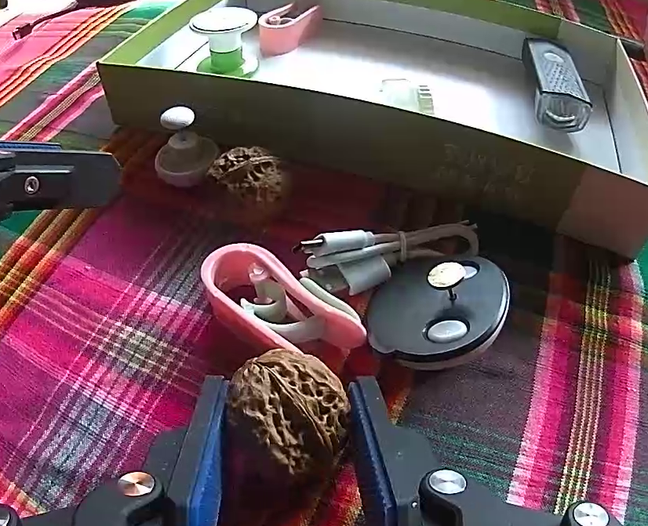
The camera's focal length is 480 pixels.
the pink clip near [291, 25] camera distance (cm): 24.4
estimated depth of the brown walnut near [288, 421] (cm): 10.2
farther of pixel [310, 263] and the black round disc near [437, 313]: pixel [310, 263]
the black round disc near [437, 313]–the brown walnut near [288, 421] distance (cm): 5.1
nearer of the shallow green box near [365, 136] and pixel [118, 420]: pixel [118, 420]
true distance pixel [397, 445] to the shallow green box near [365, 136] (cm): 11.5
distance between pixel [314, 85] and the pink clip near [291, 25] (cm): 4.5
